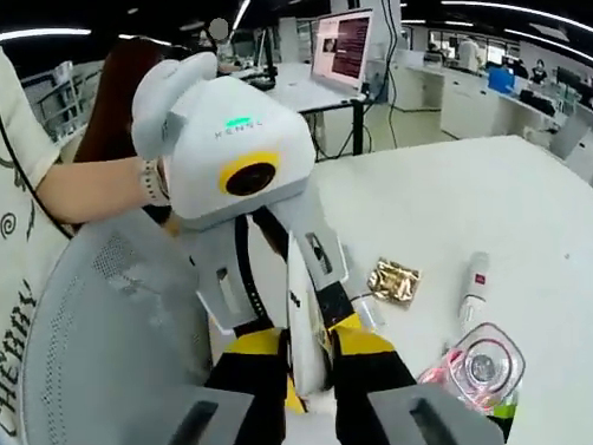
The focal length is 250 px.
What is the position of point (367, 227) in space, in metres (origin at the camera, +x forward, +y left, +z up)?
(0.387, -0.113, -0.008)

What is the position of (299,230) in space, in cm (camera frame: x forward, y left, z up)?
(15.0, -0.2, -0.5)

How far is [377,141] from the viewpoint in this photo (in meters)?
2.347

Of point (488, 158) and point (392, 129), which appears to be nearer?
point (488, 158)

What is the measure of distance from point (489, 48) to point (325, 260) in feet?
17.788

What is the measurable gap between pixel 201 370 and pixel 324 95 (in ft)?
2.118

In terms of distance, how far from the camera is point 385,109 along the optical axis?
325.8cm

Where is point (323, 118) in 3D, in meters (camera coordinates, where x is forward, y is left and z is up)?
(2.029, -0.223, 0.901)

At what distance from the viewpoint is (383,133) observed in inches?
97.89

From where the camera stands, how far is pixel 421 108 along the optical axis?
302.5cm

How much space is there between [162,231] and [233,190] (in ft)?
0.878

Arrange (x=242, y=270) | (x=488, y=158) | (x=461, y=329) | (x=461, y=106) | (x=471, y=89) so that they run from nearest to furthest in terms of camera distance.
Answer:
(x=242, y=270)
(x=461, y=329)
(x=488, y=158)
(x=471, y=89)
(x=461, y=106)

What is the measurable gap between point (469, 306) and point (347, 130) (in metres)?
2.114

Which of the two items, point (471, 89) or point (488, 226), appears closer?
point (488, 226)

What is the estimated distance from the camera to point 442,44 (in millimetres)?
3328

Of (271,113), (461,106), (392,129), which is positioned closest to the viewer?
(271,113)

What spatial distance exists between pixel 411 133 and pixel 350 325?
284.3 centimetres

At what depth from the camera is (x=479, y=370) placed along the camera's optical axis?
0.183 meters

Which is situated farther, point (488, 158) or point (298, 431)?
point (488, 158)

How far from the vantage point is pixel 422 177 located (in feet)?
1.589

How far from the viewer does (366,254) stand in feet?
1.131

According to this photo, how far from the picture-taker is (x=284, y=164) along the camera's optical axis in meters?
0.107

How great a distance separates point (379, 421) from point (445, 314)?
0.271 metres
